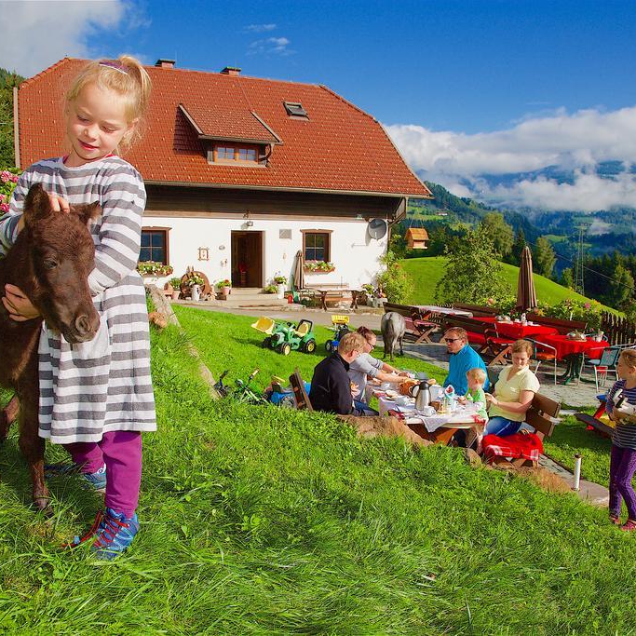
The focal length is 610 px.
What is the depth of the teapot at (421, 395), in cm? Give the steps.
Edges: (422, 380), (421, 411)
True size: about 35.1 cm
Size in pixels = sqrt((422 - 421)^2 + (411 - 380)^2) = 31 px
Depth = focal length * true size / size in pixels = 610 * 35.1 / 31 = 690.7 cm
